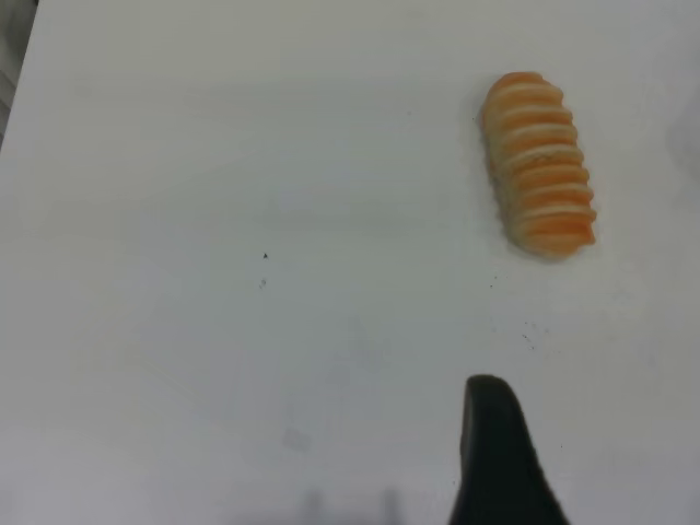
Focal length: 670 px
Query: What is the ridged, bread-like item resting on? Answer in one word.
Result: Table
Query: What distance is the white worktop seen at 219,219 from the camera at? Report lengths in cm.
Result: It's roughly 49.4 centimeters from the lens.
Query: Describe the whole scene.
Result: A pale, mostly bare surface is seen from above, with a golden-brown ridged item that looks like a bread roll or pastry toward the upper right. A few small dark specks are scattered on the surface. A blurry black finger, likely part of the gripper, reaches in from the bottom edge.
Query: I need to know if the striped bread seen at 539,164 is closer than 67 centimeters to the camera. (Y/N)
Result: Y
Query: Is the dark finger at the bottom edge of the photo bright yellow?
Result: No, it's black.
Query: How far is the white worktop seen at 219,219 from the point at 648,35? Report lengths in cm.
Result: The distance is about 38.3 centimeters.
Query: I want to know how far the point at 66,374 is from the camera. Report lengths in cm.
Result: About 45.2 centimeters from the camera.
